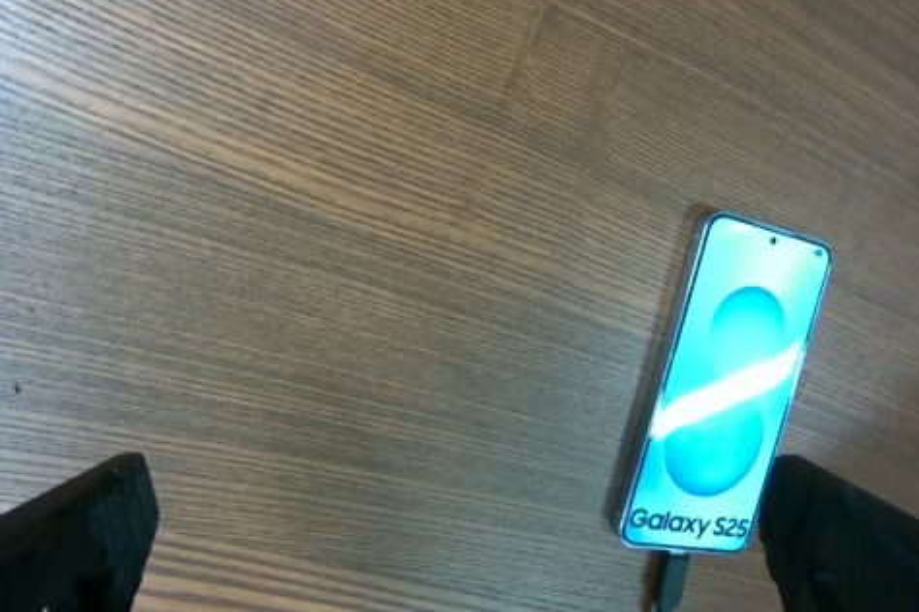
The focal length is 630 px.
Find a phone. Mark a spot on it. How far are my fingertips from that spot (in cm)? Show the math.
Where the fingertips would meet: pixel (460, 487), depth ≈ 9.5 cm
Phone: pixel (760, 266), depth ≈ 26.6 cm
Ahead = object depth - fingertip depth = 26.6 - 9.5 = 17.1 cm
Right of the fingertips ≈ 12.6 cm
Down from the fingertips ≈ -3.3 cm
Straight-line distance = sqrt(ahead^2 + right^2 + down^2) = sqrt(17.1^2 + 12.6^2 + (-3.3)^2) = 21.5 cm
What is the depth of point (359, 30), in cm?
21.1
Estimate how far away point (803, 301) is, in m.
0.275
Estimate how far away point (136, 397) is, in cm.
20.4
